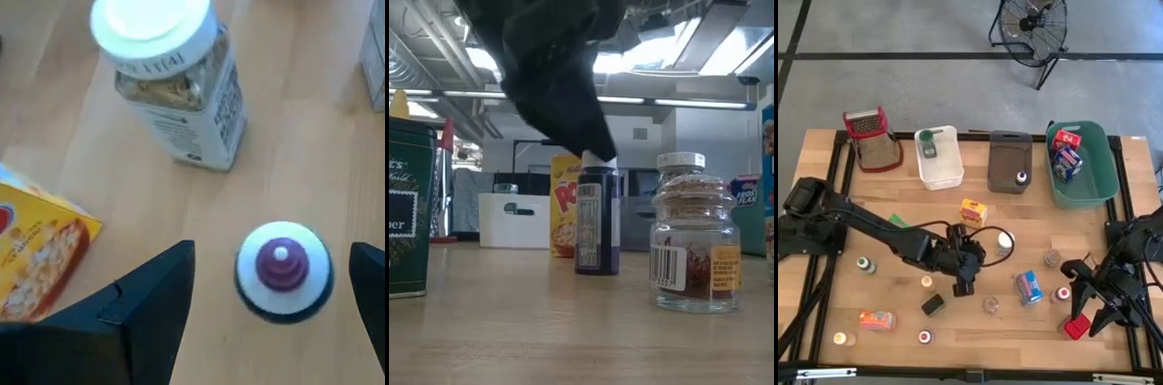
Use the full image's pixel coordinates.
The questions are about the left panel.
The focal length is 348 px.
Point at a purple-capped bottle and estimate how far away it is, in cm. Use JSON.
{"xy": [284, 272], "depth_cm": 9.3}
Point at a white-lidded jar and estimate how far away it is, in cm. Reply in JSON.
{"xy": [174, 79], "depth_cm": 13.4}
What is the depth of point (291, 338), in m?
0.185
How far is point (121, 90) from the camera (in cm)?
15.1
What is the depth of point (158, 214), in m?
0.216
